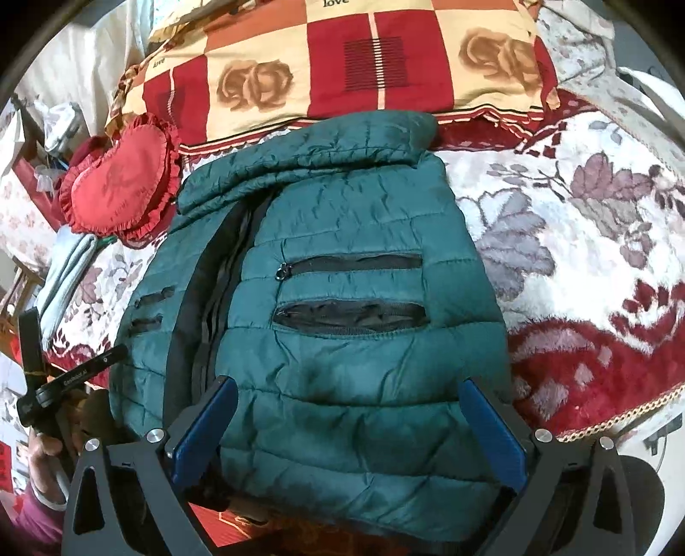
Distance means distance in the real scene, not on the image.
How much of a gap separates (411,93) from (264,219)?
0.371m

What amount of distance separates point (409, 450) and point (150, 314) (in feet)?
1.040

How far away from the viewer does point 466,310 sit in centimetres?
14.8

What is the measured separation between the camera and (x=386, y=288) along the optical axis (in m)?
0.176

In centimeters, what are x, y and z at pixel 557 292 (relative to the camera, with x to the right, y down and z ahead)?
(16.8, -0.9, 15.9)

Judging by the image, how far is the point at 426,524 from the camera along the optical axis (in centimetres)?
10.2

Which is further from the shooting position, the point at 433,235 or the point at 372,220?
the point at 372,220

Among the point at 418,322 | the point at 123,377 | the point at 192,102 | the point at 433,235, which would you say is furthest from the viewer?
the point at 192,102

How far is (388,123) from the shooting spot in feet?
0.915

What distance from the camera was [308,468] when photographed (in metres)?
0.144

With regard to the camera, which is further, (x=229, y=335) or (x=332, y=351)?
(x=229, y=335)

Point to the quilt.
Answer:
(377, 64)

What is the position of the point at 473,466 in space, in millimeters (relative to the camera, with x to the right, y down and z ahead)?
(66, 85, 106)

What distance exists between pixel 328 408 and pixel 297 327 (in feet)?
0.200

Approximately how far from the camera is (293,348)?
0.576 feet

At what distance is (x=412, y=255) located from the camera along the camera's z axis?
18.4 cm

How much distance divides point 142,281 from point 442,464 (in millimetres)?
437

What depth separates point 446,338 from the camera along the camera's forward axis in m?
0.143
